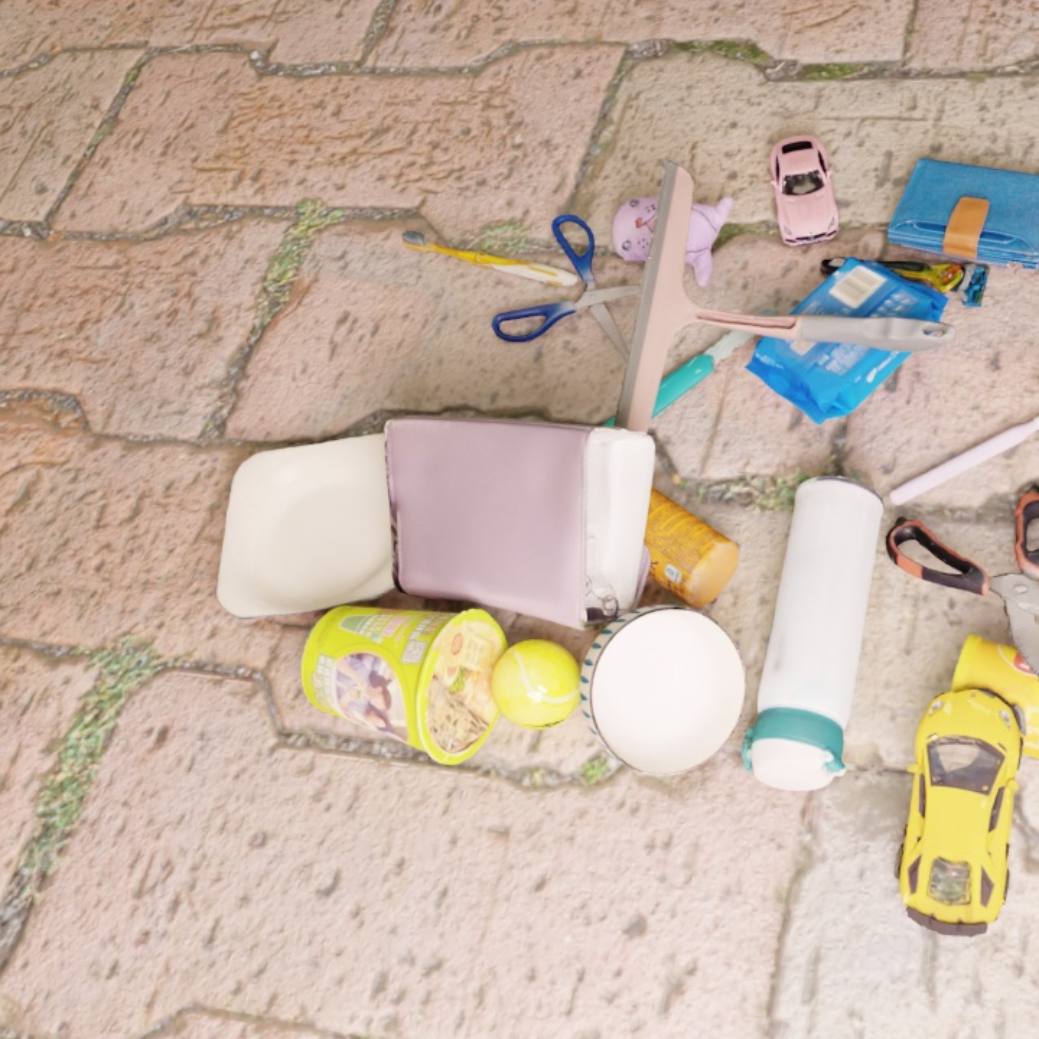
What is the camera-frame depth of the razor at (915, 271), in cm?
112.1
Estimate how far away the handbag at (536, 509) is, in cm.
98.4
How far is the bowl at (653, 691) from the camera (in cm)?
92.9
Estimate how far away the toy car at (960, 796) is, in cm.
84.2
